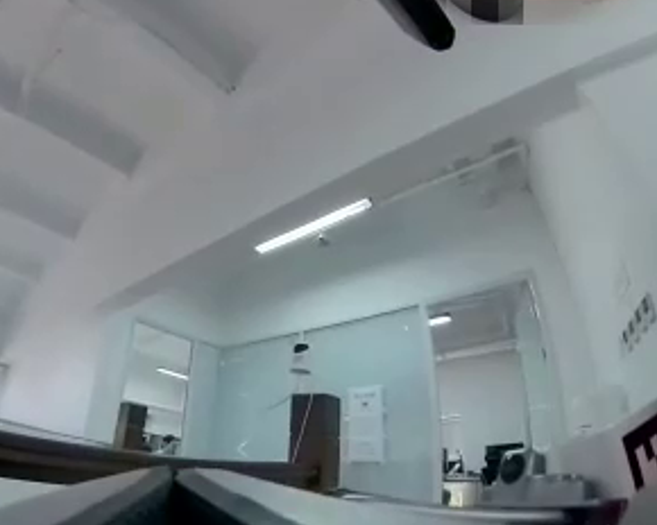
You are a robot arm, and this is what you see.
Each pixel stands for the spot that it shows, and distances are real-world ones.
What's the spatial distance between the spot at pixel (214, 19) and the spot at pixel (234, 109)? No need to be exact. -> Approximately 72 centimetres.
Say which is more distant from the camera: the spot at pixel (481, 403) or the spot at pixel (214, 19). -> The spot at pixel (481, 403).
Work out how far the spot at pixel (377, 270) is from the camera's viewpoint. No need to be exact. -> Approximately 383 centimetres.
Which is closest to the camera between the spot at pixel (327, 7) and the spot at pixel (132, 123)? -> The spot at pixel (327, 7).
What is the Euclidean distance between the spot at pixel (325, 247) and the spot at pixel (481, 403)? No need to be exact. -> Approximately 458 centimetres.
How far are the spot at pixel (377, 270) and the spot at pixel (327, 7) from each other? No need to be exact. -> Approximately 245 centimetres.
